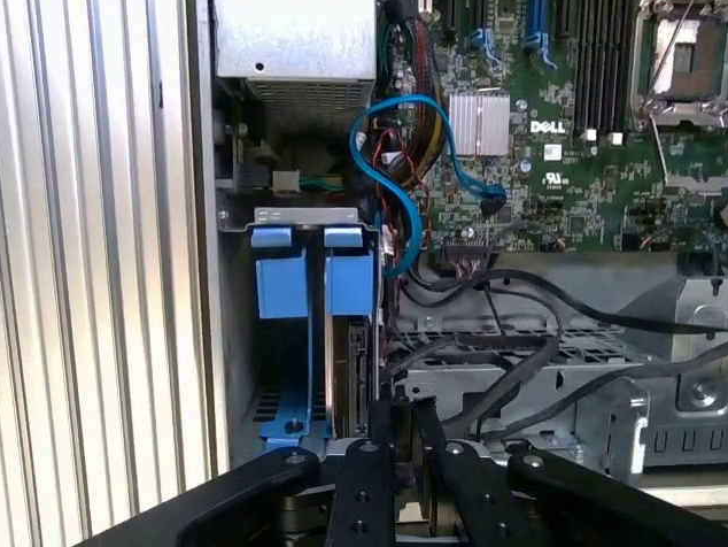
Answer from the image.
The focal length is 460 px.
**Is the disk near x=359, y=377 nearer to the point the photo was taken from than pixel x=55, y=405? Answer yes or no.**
yes

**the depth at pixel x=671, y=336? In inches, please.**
about 11.0 inches

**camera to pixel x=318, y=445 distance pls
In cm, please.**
about 22.4 centimeters

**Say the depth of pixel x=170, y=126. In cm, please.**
about 33.2 centimeters

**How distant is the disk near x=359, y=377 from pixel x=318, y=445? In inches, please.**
about 1.7 inches

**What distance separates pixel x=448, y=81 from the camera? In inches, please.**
about 12.7 inches

